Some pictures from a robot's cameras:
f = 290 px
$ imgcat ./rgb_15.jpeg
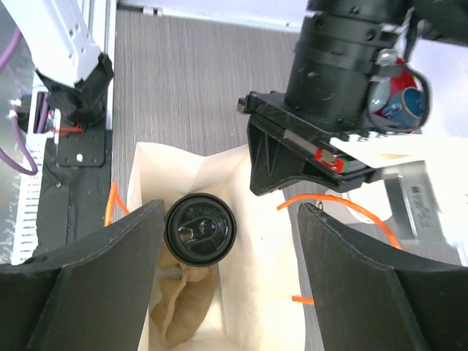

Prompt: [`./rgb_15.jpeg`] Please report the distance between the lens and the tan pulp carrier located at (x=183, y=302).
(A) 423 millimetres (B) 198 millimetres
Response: A

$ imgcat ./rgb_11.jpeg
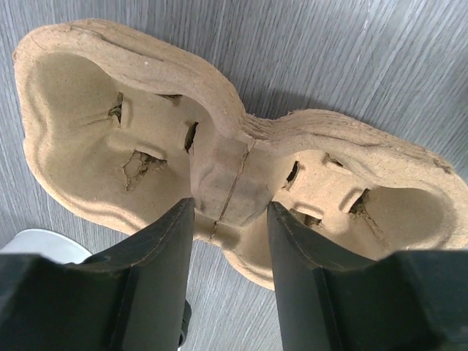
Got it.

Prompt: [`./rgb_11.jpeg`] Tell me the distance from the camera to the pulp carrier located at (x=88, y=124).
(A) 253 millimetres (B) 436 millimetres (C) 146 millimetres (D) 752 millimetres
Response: C

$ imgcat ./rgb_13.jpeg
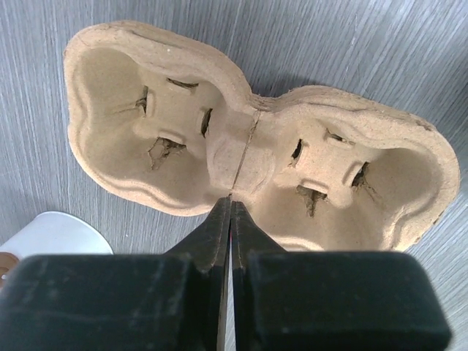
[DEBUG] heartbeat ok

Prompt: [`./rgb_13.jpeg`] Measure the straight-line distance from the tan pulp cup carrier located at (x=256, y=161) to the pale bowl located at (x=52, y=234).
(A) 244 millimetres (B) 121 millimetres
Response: A

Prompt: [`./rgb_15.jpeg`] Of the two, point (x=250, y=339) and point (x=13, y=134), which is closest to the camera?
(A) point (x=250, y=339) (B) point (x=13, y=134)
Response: A

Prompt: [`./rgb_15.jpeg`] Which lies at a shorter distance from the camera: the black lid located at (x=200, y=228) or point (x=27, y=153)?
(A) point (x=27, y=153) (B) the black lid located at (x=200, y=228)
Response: B

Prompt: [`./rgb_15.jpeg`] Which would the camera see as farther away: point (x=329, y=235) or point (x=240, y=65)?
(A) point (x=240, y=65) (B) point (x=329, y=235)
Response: A

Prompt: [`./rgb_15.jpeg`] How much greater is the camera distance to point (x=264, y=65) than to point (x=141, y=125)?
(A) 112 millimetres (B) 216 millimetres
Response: A

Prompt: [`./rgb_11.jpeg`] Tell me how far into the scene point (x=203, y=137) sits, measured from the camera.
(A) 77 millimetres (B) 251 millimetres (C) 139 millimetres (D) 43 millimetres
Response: C

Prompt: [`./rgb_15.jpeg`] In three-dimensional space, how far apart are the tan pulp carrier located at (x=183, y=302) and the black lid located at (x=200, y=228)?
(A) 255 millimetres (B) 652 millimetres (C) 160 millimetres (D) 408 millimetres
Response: C

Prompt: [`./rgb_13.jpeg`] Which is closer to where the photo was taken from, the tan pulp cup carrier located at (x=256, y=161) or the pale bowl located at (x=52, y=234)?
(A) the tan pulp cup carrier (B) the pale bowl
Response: A

